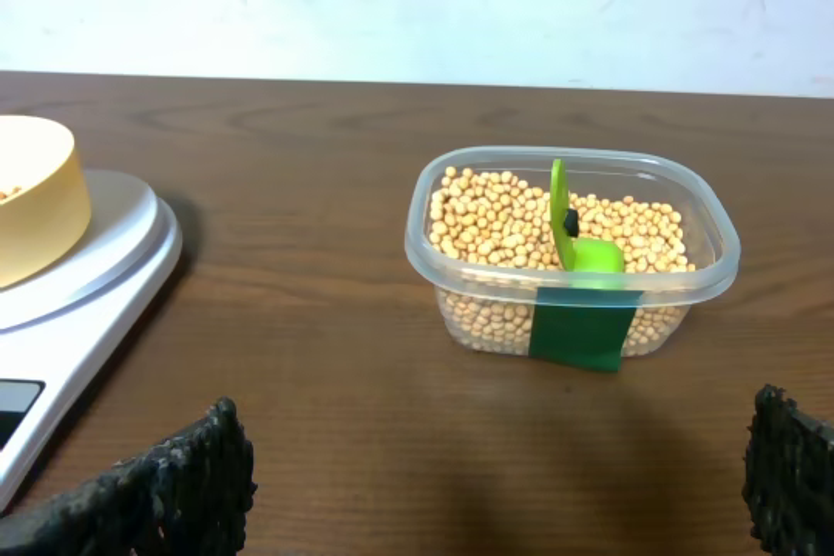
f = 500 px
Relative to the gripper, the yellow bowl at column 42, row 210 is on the left.
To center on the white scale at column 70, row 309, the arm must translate left.
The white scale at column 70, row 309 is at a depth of twenty-six centimetres.
